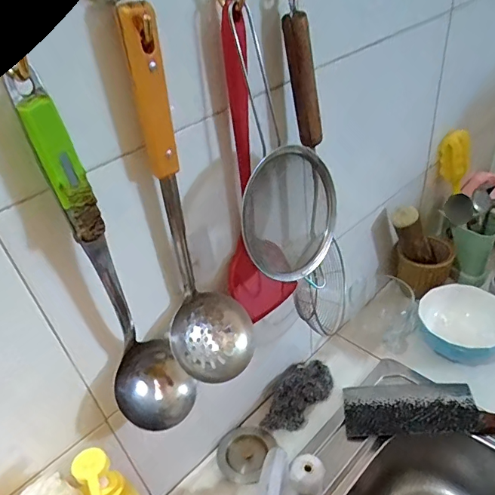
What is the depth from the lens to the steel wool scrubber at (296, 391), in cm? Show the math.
Opposite edges: (324, 363), (265, 430)
Actual size across the line of sight ≈ 13.5 cm
Apparent size = sqrt((324 - 265)^2 + (430 - 363)^2) = 89 px
Focal length ≈ 460 px
Distance from the camera = focal length * actual size / apparent size = 460 * 13.5 / 89 = 69.8 cm
